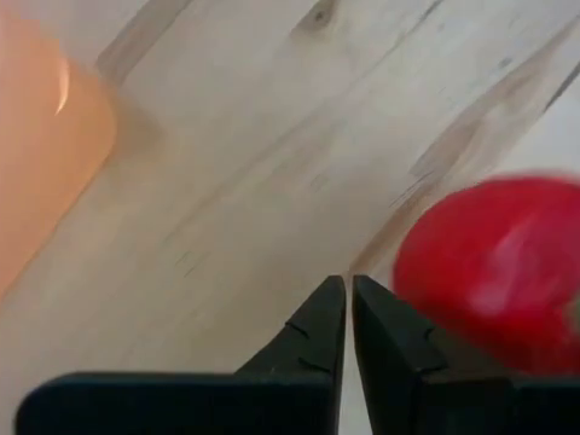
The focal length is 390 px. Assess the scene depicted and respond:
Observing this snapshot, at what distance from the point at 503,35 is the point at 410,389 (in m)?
0.13

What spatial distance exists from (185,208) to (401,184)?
7.8 centimetres

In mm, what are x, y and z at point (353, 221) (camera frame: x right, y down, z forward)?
(23, 2, 140)

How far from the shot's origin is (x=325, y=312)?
8.0 centimetres

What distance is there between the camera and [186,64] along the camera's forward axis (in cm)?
13.9

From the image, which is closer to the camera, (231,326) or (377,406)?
(377,406)

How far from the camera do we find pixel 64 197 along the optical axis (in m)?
0.14

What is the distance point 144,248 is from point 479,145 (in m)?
0.13

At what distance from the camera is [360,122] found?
13.9cm

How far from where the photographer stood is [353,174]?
14.0cm

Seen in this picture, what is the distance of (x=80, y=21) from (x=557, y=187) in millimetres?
159

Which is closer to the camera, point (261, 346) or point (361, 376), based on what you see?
point (361, 376)

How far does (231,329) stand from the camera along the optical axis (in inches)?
5.62

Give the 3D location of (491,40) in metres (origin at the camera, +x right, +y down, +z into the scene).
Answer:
(0.073, -0.064, 0.137)

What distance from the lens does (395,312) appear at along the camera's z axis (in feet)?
0.26

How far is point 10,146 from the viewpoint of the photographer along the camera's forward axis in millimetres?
141

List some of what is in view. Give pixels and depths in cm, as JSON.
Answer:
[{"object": "strawberry", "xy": [525, 277], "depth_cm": 8.6}]

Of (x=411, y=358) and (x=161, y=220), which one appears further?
(x=161, y=220)
